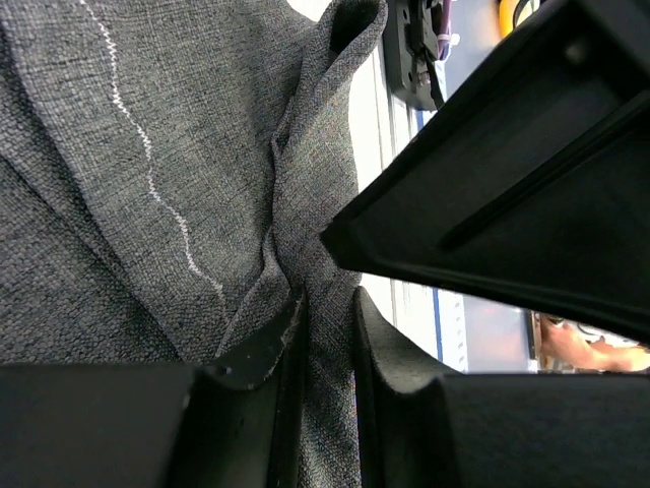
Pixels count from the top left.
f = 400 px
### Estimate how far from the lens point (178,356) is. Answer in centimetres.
10.8cm

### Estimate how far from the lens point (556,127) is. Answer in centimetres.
8.0cm

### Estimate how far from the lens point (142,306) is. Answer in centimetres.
9.9cm

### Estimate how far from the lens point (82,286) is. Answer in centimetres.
8.8cm

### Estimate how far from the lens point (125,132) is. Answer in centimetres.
9.9cm

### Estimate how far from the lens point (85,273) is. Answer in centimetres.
9.0cm

